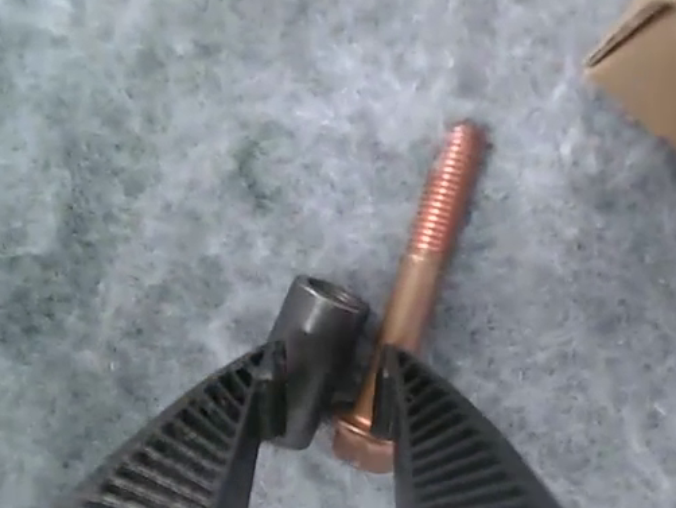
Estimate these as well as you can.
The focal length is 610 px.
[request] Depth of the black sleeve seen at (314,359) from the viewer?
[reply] The depth is 120mm.
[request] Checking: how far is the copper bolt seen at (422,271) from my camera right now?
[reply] Roughly 130mm from the viewpoint.
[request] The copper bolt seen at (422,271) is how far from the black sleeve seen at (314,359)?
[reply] ~30mm
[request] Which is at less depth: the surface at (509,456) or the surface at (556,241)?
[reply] The surface at (509,456) is closest.
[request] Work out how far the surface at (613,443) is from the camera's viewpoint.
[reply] It's 133mm away.
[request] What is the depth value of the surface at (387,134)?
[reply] The surface at (387,134) sits about 137mm away.
